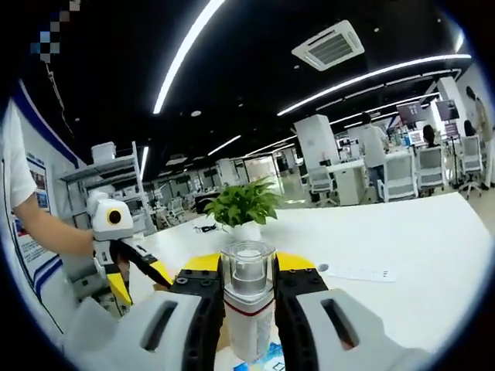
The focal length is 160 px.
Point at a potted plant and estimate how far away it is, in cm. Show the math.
Location: (241, 209)
Edge pixels: (228, 187), (265, 221)
Size in the image = sqrt((265 - 228)^2 + (221 - 187)^2) = 50 px
Physical size: about 24.5 cm
Depth = focal length * physical size / size in the image = 160 * 24.5 / 50 = 78.4 cm
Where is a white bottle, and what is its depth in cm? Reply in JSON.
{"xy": [247, 313], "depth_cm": 7.8}
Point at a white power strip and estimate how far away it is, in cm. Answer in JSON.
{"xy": [353, 272], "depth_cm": 35.1}
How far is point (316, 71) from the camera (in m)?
2.322
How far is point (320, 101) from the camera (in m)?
4.127
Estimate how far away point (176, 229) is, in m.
1.537
